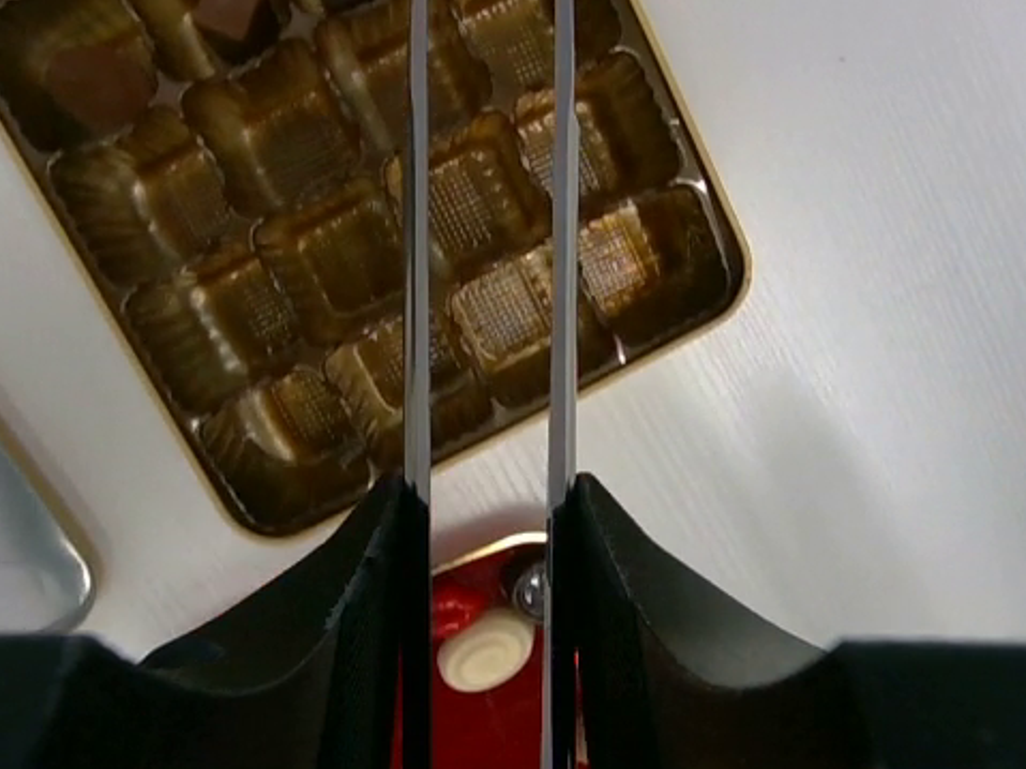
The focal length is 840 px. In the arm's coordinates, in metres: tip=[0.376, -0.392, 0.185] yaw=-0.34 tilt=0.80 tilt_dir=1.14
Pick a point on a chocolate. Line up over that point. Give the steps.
Chocolate: pixel (99, 84)
Spot straight below the gripper: (458, 423)
Gap right in the picture ≈ -0.109 m
Gap up in the picture ≈ 0.105 m
Picture right, in the arm's axes = (cos(yaw), sin(yaw)) = (cos(-0.34), sin(-0.34)) = (0.943, -0.333)
Picture up, in the arm's axes = (-sin(yaw), cos(yaw)) = (0.333, 0.943)
Move = gap right · picture right + gap up · picture up = -0.109 · (0.943, -0.333) + 0.105 · (0.333, 0.943) = (-0.068, 0.135) m
Goal = tip + move = (0.376, -0.392) + (-0.068, 0.135) = (0.308, -0.257) m
Length of the move = √((-0.068)² + 0.135²) = 0.151 m
Lined up before moving (within 0.02 m)? 0.151 ≥ 0.02, so no
